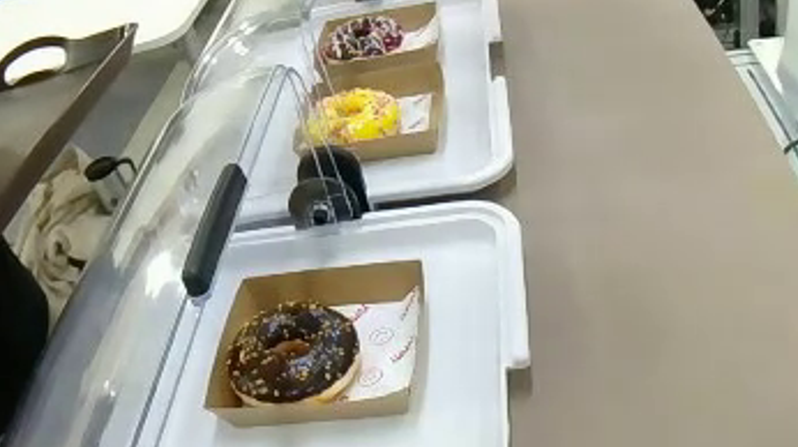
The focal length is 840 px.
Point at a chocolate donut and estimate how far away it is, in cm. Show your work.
Position in the image: (294, 355)
Edges: (229, 353), (358, 353)
Span in the image = 358 - 229 = 129 px
Physical span ~ 9.1 cm
Depth = focal length * physical span / span in the image = 840 * 9.1 / 129 = 59.3 cm
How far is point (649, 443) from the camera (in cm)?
49.3
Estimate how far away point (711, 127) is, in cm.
71.3
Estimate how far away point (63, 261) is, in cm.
165.7
